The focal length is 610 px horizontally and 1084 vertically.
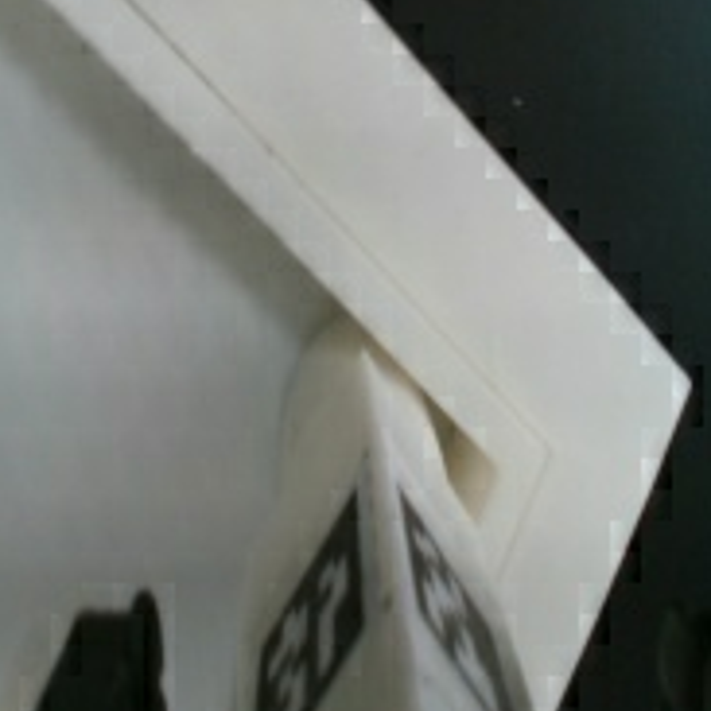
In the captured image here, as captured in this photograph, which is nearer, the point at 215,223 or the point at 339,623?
the point at 339,623

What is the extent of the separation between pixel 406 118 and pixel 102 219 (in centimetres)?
6.7

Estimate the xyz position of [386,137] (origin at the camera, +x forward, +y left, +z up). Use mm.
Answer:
(104, -5, 21)

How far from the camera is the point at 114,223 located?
13.0cm

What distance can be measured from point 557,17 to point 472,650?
0.284 ft

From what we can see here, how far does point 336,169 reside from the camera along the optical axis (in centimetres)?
10.4

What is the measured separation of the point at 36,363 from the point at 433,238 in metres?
0.087

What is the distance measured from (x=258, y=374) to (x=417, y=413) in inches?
1.55

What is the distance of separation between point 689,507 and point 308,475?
0.352 feet

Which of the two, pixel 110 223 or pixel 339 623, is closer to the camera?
pixel 339 623

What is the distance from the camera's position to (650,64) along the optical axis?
0.134 m

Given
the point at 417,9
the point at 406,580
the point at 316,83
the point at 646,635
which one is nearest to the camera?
the point at 406,580

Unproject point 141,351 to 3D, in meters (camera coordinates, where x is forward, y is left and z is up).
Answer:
(0.135, 0.047, 0.001)

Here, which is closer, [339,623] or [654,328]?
[339,623]

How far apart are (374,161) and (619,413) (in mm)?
54

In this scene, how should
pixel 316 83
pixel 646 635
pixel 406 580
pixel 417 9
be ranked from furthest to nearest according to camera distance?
1. pixel 646 635
2. pixel 417 9
3. pixel 316 83
4. pixel 406 580

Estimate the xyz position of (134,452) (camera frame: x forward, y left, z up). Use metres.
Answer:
(0.139, 0.049, -0.012)

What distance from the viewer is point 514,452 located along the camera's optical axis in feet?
0.380

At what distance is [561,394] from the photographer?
0.114 m

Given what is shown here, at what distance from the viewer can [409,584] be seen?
71mm

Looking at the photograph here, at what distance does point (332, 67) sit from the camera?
101 millimetres

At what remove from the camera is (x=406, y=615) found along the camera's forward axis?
0.065 metres

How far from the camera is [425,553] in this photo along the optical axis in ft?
0.266
